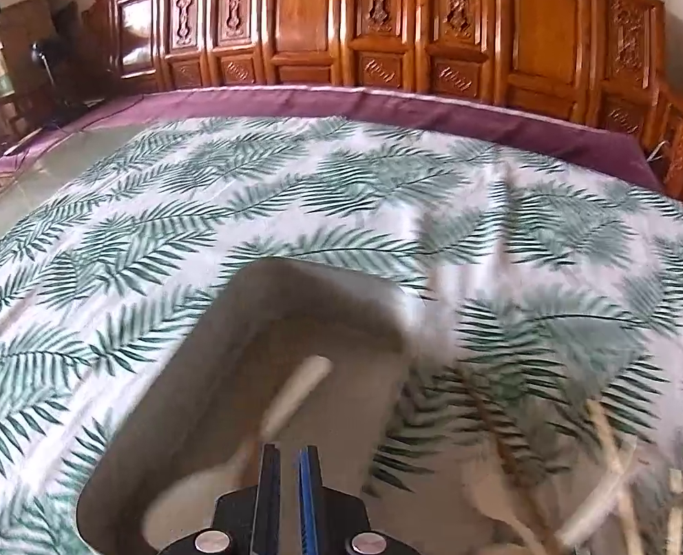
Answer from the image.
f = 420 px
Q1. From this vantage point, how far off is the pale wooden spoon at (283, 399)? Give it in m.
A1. 0.249 m

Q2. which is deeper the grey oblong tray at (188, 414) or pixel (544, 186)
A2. Pixel (544, 186)

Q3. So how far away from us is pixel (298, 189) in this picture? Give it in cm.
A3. 46.0 cm

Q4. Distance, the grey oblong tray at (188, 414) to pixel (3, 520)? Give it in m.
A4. 0.159 m

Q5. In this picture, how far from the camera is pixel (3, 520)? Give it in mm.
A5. 177 mm

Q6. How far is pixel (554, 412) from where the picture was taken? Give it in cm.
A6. 24.1 cm

